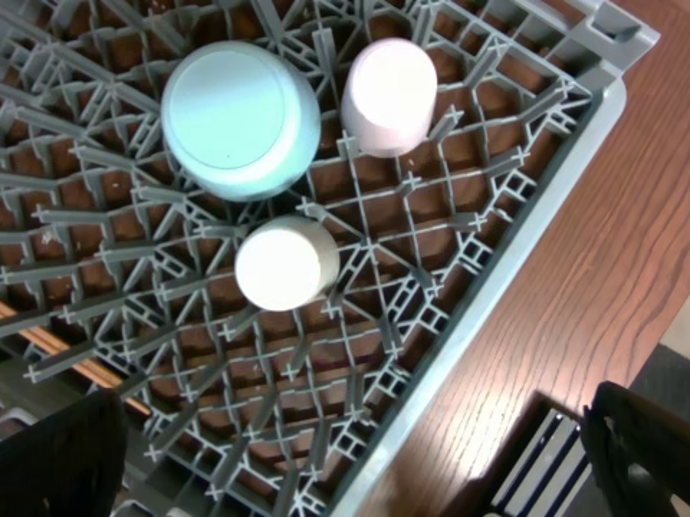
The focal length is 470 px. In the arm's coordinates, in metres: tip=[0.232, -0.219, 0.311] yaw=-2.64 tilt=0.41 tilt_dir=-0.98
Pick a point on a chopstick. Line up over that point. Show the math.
Chopstick: at (51, 343)
Going straight down, the gripper lands at: (362, 288)
Gap right in the image ≈ -0.277 m
Gap up in the image ≈ -0.053 m
Image right, in the arm's axes = (cos(yaw), sin(yaw)) = (cos(-2.64), sin(-2.64)) = (-0.877, -0.481)
Image up, in the arm's axes = (-sin(yaw), cos(yaw)) = (0.481, -0.877)
Move = gap right * image right + gap up * image up = -0.277 * (-0.877, -0.481) + (-0.053) * (0.481, -0.877) = (0.217, 0.180) m
Goal = tip + move = (0.232, -0.219) + (0.217, 0.180) = (0.449, -0.039) m
Distance to move = sqrt(0.217^2 + 0.180^2) = 0.282 m
Lined up already (within 0.02 m)? 0.282 >= 0.02, so no
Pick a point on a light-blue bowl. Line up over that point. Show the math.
Light-blue bowl: at (239, 102)
Going straight down, the gripper lands at: (362, 288)
Gap right in the image ≈ -0.084 m
Gap up in the image ≈ 0.134 m
Image right, in the arm's axes = (cos(yaw), sin(yaw)) = (cos(-2.64), sin(-2.64)) = (-0.877, -0.481)
Image up, in the arm's axes = (-sin(yaw), cos(yaw)) = (0.481, -0.877)
Move = gap right * image right + gap up * image up = -0.084 * (-0.877, -0.481) + 0.134 * (0.481, -0.877) = (0.138, -0.077) m
Goal = tip + move = (0.232, -0.219) + (0.138, -0.077) = (0.370, -0.296) m
Distance to move = sqrt(0.138^2 + (-0.077)^2) = 0.158 m
Lined up already (within 0.02 m)? 0.158 >= 0.02, so no
